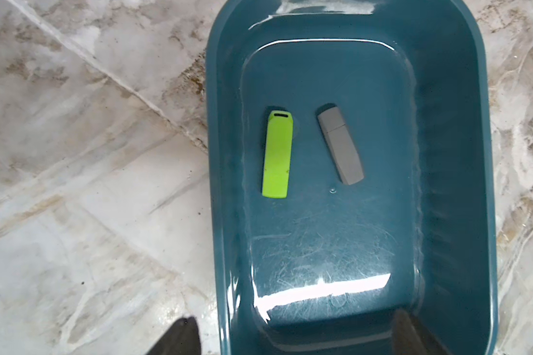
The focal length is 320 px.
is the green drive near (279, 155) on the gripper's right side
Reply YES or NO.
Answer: NO
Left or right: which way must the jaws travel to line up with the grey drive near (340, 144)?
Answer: right
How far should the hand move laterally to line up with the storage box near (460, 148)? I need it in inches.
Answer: right by 4.5 inches
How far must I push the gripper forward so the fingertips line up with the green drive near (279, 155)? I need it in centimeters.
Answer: around 13.9 centimeters
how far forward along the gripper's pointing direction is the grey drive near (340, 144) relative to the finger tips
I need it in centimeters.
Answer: around 15.0 centimeters
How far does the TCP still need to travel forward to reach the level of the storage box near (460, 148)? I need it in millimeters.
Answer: around 139 millimeters
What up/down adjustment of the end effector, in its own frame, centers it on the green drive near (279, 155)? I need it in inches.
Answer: down by 0.8 inches
